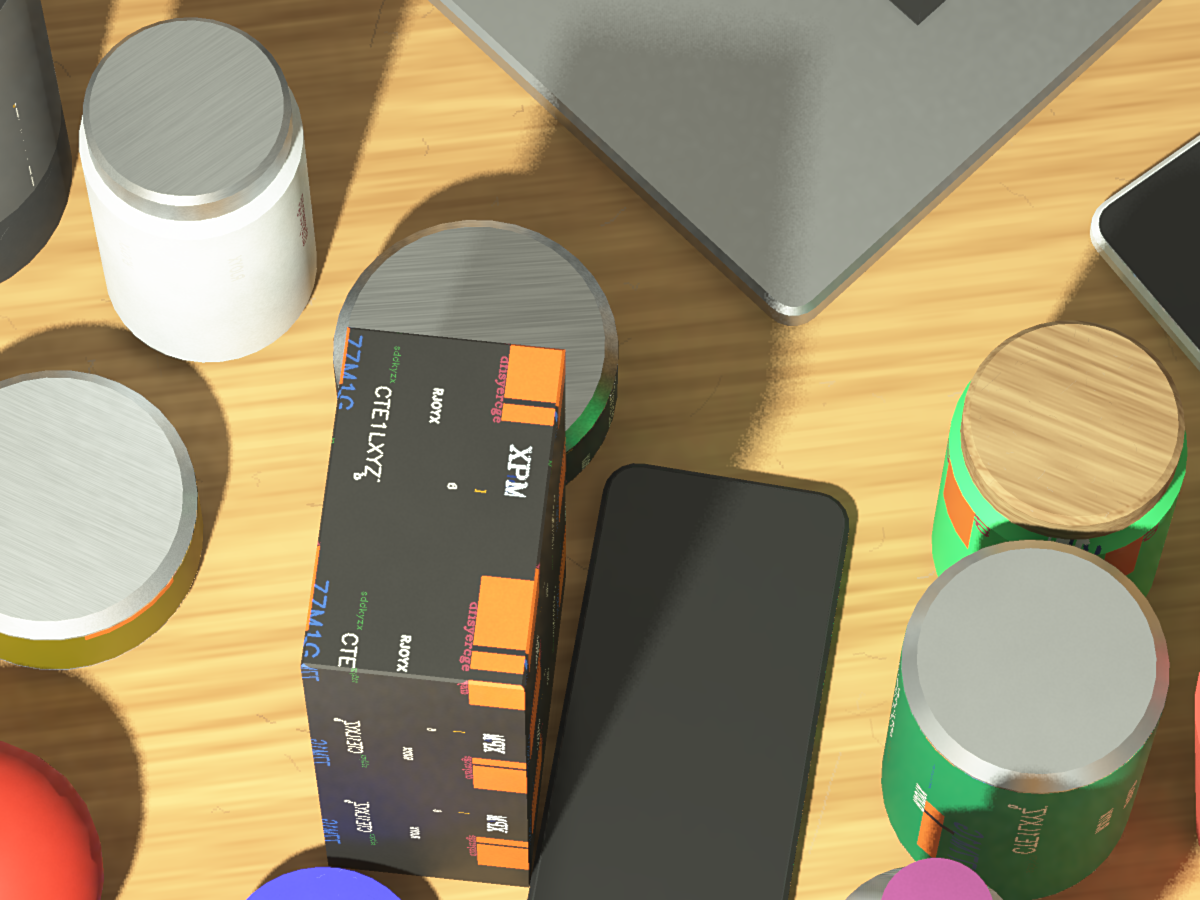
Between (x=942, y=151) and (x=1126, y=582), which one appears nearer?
(x=1126, y=582)

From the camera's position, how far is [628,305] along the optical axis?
161.8 cm

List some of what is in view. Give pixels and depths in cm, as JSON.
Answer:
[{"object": "can", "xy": [1023, 716], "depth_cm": 145.3}, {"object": "jar", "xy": [1064, 450], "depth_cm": 148.8}]

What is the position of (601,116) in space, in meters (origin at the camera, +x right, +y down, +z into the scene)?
(0.000, -0.102, 1.628)

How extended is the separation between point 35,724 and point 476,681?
0.742ft

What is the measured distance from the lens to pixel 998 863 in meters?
1.51

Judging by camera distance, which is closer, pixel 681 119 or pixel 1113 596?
pixel 1113 596

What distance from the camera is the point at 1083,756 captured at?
4.754 feet

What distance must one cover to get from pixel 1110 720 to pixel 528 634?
0.17m

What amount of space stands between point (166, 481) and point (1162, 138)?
1.081 feet

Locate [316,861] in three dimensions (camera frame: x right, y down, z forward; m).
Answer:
(-0.083, 0.120, 1.552)

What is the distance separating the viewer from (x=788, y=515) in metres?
1.58

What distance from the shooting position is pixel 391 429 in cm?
141.2

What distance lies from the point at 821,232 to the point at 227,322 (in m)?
0.18

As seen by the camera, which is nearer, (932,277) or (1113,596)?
(1113,596)

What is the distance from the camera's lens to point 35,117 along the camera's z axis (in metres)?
1.56

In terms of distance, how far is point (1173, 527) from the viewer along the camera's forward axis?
159.2 cm

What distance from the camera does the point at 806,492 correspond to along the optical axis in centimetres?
158.7
